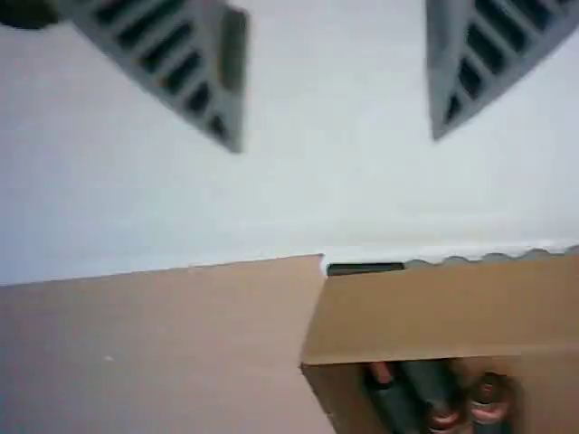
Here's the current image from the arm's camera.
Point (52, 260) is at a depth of two hundred thirty-one millimetres.
